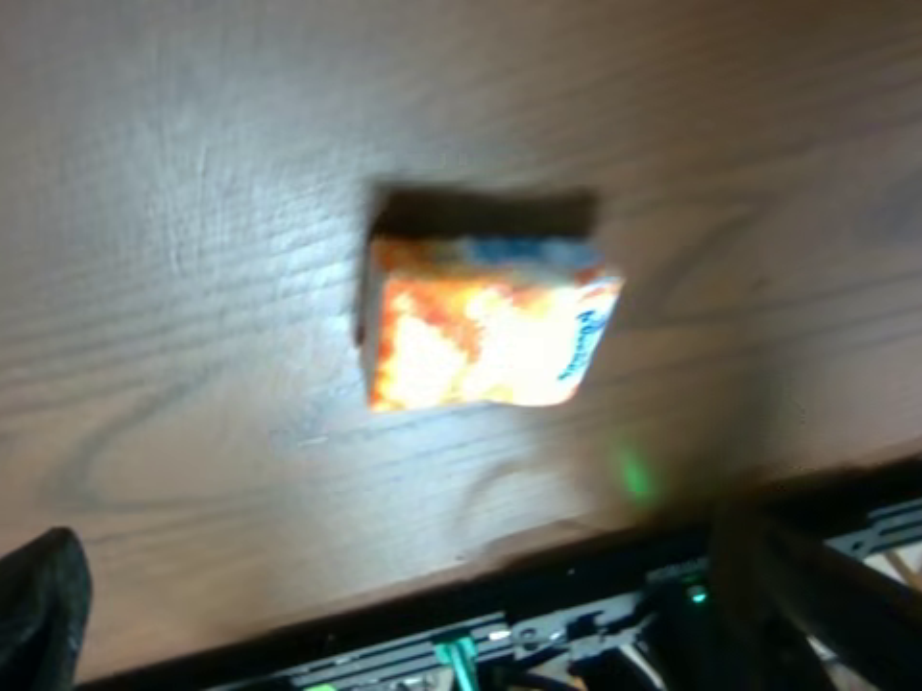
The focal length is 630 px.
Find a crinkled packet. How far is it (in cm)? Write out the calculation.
Pixel: (486, 308)
Edge pixels: (363, 323), (606, 323)
Size in pixels = 606 - 363 = 243 px
Physical size ~ 7.7 cm
Distance = focal length * physical size / size in pixels = 630 * 7.7 / 243 = 20.0 cm
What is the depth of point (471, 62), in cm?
16.6
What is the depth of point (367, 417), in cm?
25.1
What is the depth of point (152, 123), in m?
0.16
